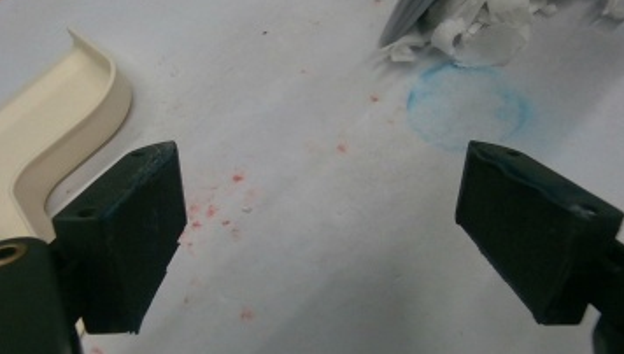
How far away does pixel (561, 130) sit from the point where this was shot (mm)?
about 143 mm
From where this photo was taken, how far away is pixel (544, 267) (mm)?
about 76 mm
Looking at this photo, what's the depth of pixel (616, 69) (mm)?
about 152 mm
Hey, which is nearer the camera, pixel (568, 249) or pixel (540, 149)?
pixel (568, 249)
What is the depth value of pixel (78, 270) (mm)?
about 69 mm
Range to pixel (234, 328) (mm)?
about 128 mm
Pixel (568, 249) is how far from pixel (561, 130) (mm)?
about 89 mm
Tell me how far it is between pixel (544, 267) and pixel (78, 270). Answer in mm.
about 90 mm
